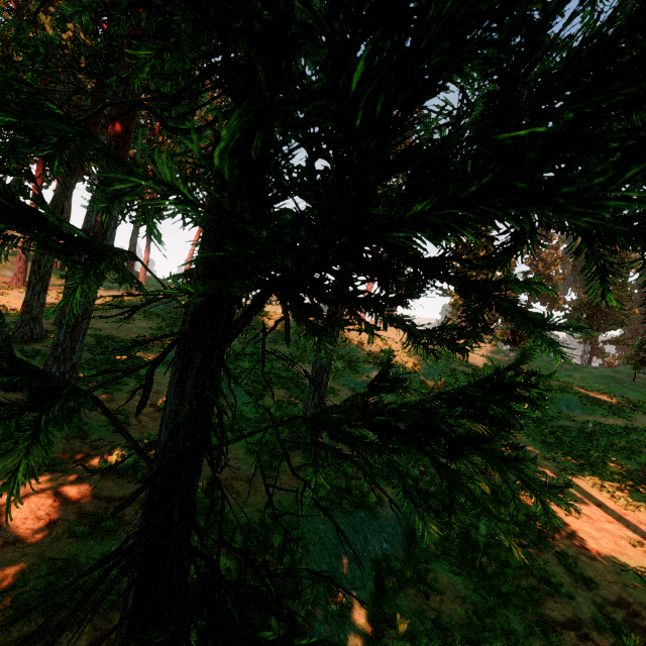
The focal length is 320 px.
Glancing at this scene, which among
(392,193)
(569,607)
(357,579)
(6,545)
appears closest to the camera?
(392,193)

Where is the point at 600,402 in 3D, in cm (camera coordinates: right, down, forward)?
(2122, 607, 2473)

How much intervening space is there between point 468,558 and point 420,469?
4007 millimetres

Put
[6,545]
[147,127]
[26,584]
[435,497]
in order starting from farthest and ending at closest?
1. [147,127]
2. [6,545]
3. [26,584]
4. [435,497]

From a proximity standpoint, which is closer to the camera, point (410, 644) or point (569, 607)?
point (410, 644)

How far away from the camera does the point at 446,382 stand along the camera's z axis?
24.5 meters

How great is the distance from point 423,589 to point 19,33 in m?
26.9

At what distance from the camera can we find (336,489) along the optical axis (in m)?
7.82

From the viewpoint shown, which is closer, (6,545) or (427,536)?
(427,536)

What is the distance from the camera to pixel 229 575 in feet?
16.9

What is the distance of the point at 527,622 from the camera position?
6180 millimetres

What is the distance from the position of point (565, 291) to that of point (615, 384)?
55052 millimetres

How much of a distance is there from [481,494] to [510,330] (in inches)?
1242

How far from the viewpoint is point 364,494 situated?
8.05 metres

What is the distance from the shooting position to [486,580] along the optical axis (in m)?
7.13

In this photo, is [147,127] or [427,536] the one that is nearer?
[427,536]

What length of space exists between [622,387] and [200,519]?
39.6 metres

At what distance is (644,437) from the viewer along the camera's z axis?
18.3m

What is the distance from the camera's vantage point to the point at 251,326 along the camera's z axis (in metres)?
27.7

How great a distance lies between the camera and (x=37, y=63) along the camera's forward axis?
1377cm

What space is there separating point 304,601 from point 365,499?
3080 mm

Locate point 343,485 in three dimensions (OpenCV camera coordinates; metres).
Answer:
(0.52, 4.04, 8.06)

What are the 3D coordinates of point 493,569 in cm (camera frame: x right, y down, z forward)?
(392, 569, 745)
